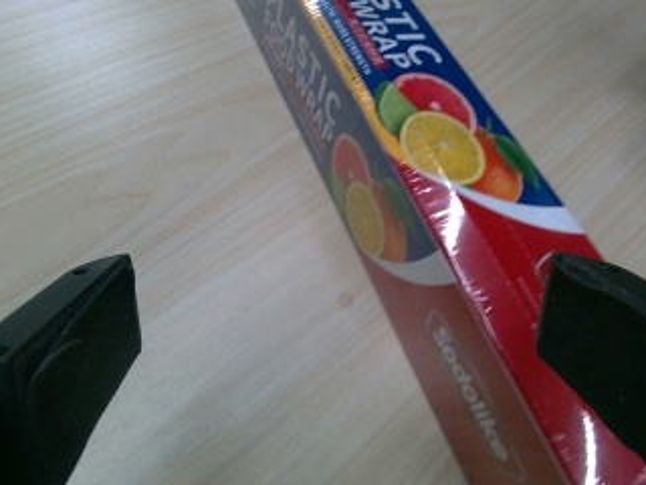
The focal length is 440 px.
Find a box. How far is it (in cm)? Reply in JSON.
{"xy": [459, 221], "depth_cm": 13.2}
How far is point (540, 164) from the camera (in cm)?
22.5
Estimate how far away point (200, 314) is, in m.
0.16
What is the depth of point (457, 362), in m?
0.14
